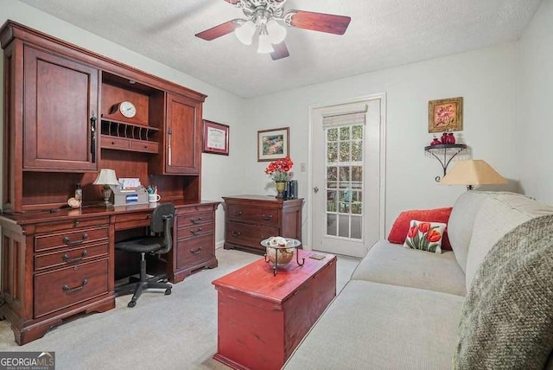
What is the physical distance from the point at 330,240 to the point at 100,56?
3.30 metres

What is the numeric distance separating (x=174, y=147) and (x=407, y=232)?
2523 millimetres

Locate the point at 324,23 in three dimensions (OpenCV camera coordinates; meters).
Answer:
(0.32, -1.09, 1.78)

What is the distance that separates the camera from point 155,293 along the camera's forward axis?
2396mm

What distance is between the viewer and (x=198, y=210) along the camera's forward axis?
2.92 metres

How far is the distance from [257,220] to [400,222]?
1.89m

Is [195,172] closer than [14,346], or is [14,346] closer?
[14,346]

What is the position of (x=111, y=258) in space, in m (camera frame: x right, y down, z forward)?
(-1.34, 0.60, 2.14)

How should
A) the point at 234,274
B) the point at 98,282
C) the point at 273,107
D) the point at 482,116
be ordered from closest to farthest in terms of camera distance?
the point at 234,274, the point at 98,282, the point at 482,116, the point at 273,107

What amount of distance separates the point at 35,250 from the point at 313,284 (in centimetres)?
183

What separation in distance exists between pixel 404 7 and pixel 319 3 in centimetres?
68

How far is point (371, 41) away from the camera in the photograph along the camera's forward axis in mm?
2625

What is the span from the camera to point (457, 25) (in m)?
2.33

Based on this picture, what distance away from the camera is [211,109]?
391cm

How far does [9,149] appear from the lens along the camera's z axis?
74.6 inches

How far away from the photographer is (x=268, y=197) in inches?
155

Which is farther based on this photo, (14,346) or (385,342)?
(14,346)

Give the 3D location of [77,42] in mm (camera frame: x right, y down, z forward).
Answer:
(-1853, -1322, 2453)

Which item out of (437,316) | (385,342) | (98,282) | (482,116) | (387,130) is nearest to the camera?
(385,342)

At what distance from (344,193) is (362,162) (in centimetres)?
48

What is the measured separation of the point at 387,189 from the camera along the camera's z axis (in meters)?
3.31

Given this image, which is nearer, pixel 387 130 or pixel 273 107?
pixel 387 130

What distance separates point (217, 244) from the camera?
3.98 metres
